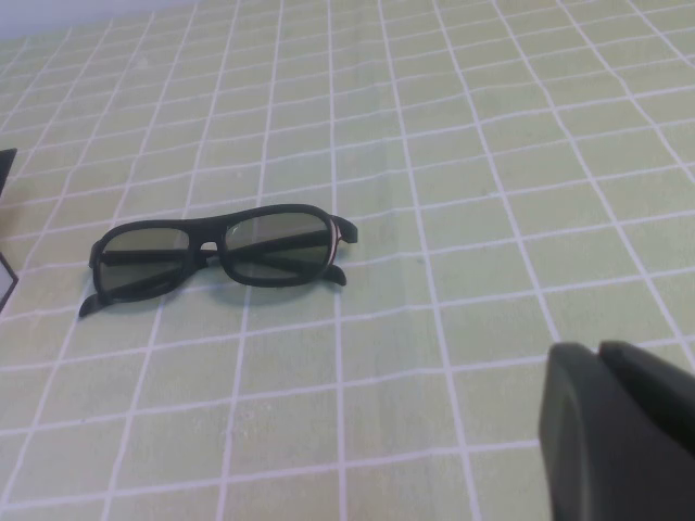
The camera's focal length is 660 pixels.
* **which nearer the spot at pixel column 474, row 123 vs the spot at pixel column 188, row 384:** spot at pixel column 188, row 384
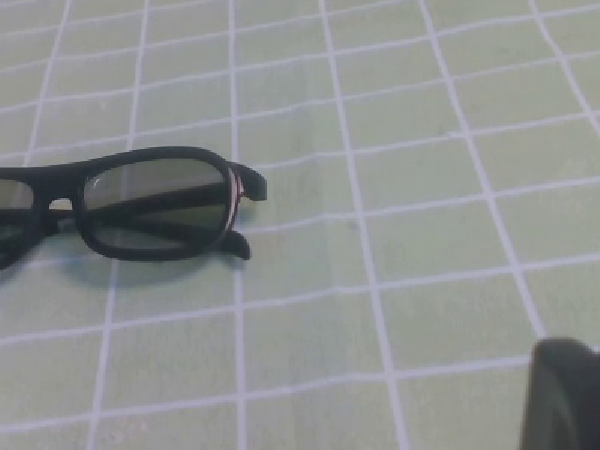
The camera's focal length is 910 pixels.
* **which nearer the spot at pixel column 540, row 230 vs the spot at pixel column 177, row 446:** spot at pixel column 177, row 446
